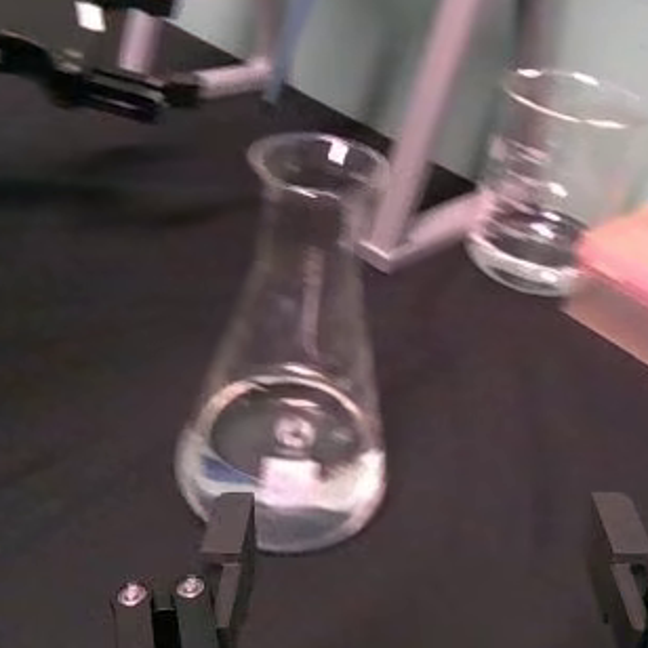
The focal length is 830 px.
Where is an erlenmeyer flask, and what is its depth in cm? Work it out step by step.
Pixel: (289, 360)
Endpoints: (280, 135), (280, 552)
Span in the image = 552 - 135 = 417 px
True span ≈ 15.7 cm
Distance = focal length * true span / span in the image = 830 * 15.7 / 417 = 31.2 cm
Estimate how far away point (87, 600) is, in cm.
28.7
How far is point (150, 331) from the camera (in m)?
0.419
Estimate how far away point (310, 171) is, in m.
0.294
